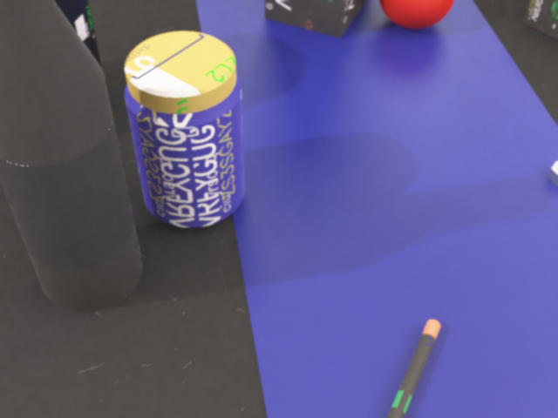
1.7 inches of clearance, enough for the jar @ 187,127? no
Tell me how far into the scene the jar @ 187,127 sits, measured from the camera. 15.0 inches
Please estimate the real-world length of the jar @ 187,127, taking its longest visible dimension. 4.6 inches
